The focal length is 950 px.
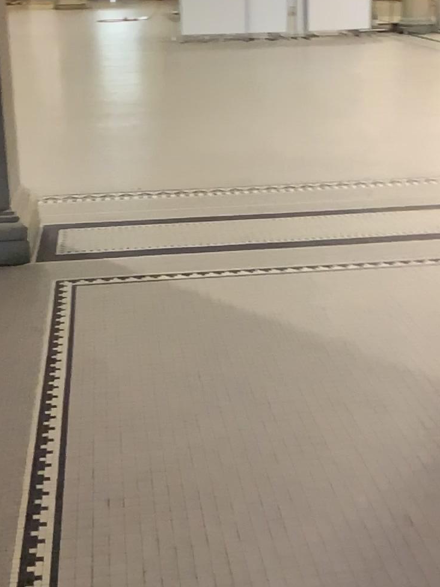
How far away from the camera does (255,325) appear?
13.4 feet

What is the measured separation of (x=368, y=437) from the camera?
3165mm

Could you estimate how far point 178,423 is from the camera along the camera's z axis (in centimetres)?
328

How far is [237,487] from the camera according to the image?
290cm

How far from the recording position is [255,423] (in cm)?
327

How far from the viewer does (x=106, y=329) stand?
13.4ft

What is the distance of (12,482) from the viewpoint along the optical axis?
117 inches

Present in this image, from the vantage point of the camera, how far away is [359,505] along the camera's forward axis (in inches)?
110

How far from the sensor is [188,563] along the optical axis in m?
2.56
